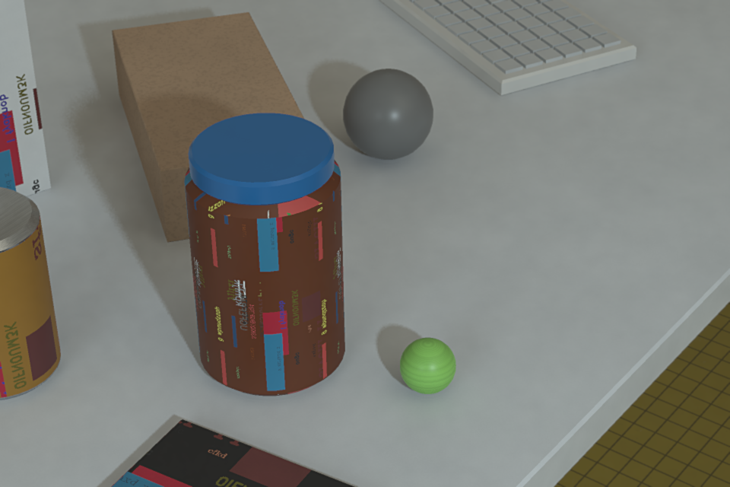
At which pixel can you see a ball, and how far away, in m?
(388,114), 1.127 m

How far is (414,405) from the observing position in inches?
36.73

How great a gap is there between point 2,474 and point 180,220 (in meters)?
0.250

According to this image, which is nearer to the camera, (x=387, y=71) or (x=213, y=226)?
(x=213, y=226)

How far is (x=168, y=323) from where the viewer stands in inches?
39.56

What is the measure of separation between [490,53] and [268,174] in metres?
0.454

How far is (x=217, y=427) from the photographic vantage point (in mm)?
919

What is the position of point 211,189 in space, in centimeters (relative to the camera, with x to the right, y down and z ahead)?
(-8.5, -3.0, 87.0)

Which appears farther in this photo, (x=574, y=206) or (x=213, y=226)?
(x=574, y=206)

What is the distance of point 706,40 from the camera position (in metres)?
1.328

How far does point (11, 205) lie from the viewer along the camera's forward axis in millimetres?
917

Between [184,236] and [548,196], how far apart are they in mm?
260

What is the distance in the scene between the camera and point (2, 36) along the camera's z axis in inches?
41.88

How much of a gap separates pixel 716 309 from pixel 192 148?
37.9 centimetres

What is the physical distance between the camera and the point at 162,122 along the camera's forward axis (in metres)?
1.104

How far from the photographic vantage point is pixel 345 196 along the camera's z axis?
1.129 m

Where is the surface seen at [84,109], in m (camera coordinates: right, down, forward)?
(-0.221, -0.106, 1.243)

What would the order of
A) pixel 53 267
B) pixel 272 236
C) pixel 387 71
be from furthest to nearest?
1. pixel 387 71
2. pixel 53 267
3. pixel 272 236
